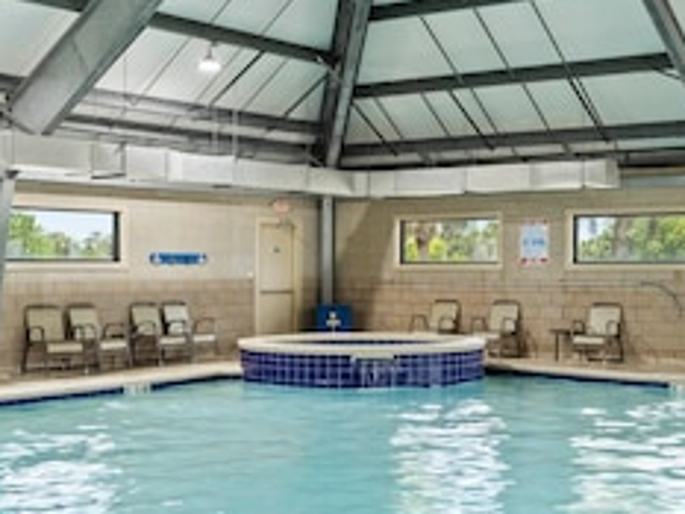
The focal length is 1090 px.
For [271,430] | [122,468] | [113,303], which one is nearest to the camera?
[122,468]

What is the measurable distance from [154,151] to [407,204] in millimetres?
5184

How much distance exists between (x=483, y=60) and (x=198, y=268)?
4.87m

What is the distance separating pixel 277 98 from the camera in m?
14.2

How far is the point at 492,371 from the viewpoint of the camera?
44.7ft

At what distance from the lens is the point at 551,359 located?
1424 cm

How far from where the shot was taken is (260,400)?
1126 centimetres

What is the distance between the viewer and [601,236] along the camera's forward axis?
14192 mm

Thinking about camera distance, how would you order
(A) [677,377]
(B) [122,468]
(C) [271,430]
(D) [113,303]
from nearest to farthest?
(B) [122,468] < (C) [271,430] < (A) [677,377] < (D) [113,303]

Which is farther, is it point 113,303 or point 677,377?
point 113,303

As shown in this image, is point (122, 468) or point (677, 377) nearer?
point (122, 468)

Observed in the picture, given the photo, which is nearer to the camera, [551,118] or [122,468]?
[122,468]

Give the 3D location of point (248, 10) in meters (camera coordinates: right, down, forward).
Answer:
(-1.00, -2.69, 12.05)

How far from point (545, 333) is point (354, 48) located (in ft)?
15.3

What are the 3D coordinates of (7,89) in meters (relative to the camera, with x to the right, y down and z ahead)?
(-3.46, -1.75, 11.75)

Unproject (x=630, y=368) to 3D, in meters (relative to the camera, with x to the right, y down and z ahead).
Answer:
(3.47, 1.34, 12.79)

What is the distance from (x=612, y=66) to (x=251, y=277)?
6.13m

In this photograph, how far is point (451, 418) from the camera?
9.99 meters

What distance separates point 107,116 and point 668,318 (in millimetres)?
7363

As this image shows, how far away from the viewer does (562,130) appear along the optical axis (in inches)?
547

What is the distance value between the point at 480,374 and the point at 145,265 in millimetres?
4619

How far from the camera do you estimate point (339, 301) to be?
54.7 feet

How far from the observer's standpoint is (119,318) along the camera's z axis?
557 inches
